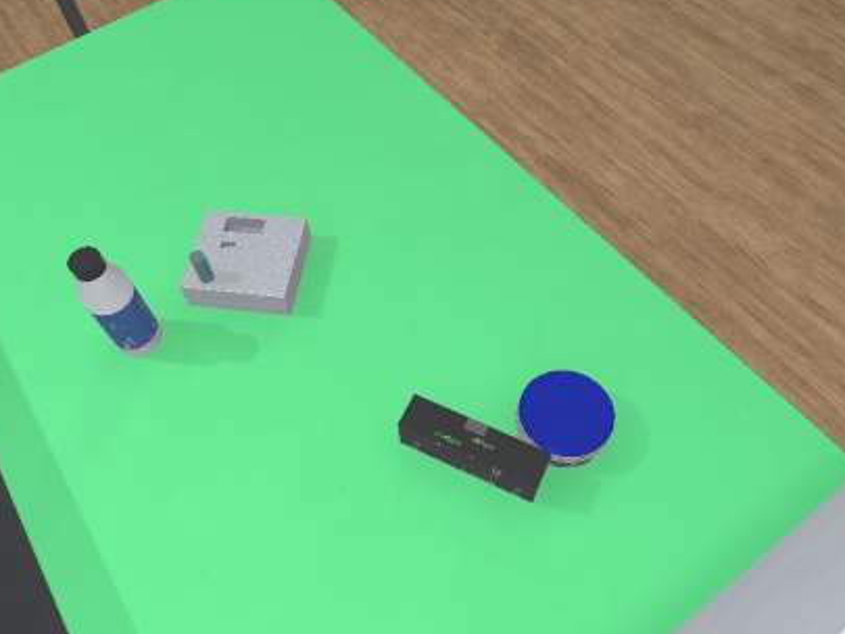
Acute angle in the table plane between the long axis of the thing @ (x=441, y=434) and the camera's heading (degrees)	62
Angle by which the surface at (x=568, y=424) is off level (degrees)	0
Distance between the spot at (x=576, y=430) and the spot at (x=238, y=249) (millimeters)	390
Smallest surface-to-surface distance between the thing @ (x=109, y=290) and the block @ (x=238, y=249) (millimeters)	37
